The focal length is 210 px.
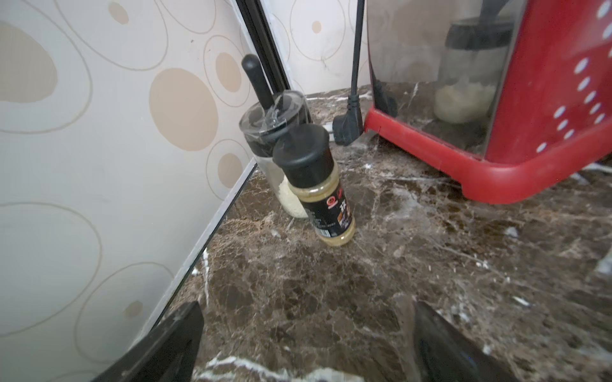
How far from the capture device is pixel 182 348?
8.3cm

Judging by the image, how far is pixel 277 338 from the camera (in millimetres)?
172

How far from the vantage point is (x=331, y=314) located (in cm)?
17.0

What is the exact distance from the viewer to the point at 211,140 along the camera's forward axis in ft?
1.13

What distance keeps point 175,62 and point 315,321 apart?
33.9 cm

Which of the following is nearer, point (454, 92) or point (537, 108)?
point (537, 108)

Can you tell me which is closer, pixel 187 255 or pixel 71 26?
pixel 71 26

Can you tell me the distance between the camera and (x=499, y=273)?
0.15m

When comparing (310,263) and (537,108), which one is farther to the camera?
(310,263)

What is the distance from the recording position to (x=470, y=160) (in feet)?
0.53

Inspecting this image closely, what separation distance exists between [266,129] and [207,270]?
166mm

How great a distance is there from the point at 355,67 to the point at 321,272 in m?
0.20

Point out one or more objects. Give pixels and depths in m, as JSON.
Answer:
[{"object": "lidded jar", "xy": [274, 132], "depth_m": 0.167}, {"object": "red polka-dot toaster", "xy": [530, 132], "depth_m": 0.134}, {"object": "spice bottle", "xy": [315, 185], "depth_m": 0.152}]

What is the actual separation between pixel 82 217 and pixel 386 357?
299 millimetres

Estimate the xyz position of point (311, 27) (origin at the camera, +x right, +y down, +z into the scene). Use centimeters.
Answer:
(1.4, -27.9, 39.1)

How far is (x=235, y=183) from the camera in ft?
1.29

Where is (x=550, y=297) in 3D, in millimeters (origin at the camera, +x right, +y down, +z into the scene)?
(157, 63, 136)

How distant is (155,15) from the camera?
10.48 inches
